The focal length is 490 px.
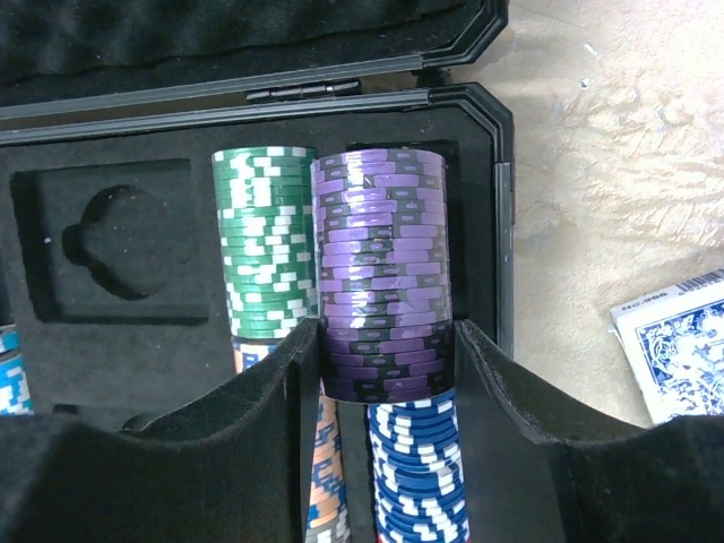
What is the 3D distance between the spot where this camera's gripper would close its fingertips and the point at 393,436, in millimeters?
50

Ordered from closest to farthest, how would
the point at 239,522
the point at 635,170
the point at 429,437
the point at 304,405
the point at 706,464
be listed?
the point at 706,464 < the point at 239,522 < the point at 304,405 < the point at 429,437 < the point at 635,170

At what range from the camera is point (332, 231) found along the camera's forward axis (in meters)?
0.13

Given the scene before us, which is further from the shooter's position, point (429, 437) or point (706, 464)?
point (429, 437)

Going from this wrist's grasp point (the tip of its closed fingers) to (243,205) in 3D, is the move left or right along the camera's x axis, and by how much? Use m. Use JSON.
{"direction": "left", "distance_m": 0.049}

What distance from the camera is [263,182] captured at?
6.71 inches

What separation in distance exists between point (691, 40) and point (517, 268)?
0.11 meters

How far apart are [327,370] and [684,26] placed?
0.19 meters

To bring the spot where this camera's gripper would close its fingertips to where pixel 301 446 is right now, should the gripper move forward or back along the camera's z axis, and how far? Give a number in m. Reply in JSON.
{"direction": "back", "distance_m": 0.054}

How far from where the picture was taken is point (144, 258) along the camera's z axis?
23.3 cm

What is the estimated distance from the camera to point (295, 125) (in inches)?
7.06

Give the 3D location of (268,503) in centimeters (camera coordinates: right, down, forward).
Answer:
(-1.4, 3.5, 7.5)

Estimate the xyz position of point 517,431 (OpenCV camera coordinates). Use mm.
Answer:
(22, 22, 67)

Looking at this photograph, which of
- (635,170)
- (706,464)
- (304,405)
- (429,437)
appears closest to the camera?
(706,464)

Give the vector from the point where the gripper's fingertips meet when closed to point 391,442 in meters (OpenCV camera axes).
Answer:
(0.003, 0.045, 0.028)

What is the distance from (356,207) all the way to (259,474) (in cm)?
7.5

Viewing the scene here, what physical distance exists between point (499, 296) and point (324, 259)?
6.9 centimetres

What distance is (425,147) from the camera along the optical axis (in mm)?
173

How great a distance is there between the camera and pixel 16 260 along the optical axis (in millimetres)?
227

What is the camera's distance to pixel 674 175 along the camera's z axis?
0.19 m

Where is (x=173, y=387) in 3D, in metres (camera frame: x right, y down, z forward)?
(-0.080, 0.050, 0.215)

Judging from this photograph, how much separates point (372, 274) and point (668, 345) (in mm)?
137

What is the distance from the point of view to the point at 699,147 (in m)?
0.19

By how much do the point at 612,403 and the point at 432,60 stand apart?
167 millimetres

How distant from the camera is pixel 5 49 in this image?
20.5 cm

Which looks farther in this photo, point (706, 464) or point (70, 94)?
point (70, 94)

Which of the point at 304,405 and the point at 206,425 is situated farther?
the point at 304,405
